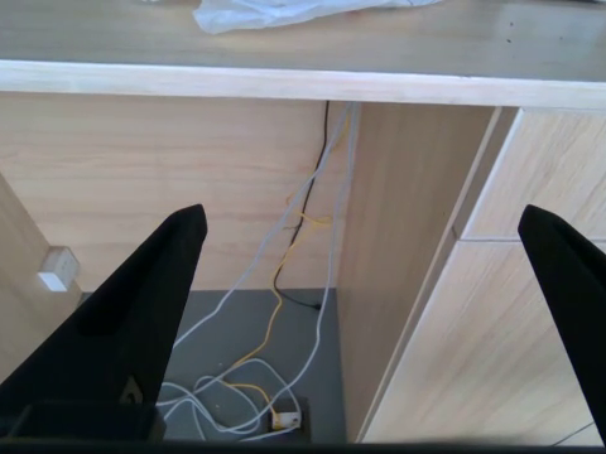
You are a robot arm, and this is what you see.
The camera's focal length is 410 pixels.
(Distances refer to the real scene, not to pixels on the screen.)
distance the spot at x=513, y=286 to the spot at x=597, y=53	0.23 m
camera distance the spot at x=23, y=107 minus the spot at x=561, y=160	0.52 m
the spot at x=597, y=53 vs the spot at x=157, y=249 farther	The spot at x=597, y=53
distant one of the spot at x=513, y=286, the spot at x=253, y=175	The spot at x=253, y=175
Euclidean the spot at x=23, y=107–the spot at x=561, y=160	0.89 m
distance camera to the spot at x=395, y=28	0.28 m
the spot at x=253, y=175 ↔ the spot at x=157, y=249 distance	0.82 m
